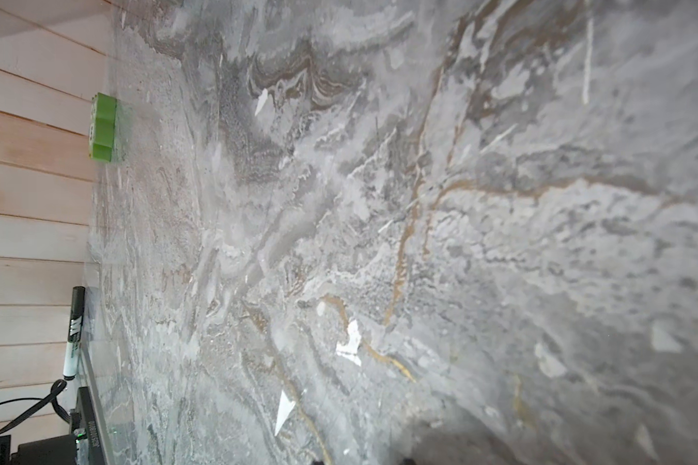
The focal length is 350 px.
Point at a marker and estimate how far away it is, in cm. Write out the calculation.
Pixel: (70, 368)
Edges: (69, 379), (80, 286)
Apparent size = √((80 − 69)² + (379 − 286)²) = 94 px
Physical size ≈ 14.5 cm
Distance = focal length × physical size / apparent size = 350 × 14.5 / 94 = 54.0 cm
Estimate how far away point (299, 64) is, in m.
0.14
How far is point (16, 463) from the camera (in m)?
0.37
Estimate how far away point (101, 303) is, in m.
0.43
